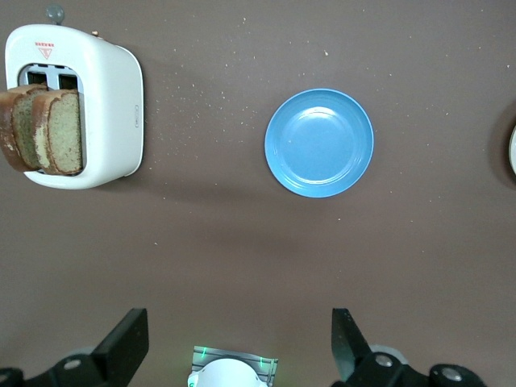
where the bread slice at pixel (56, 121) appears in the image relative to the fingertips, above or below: Above.
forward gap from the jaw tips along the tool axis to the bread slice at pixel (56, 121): 231 millimetres.
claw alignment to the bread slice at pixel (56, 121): 242 millimetres to the left; 136 millimetres up.
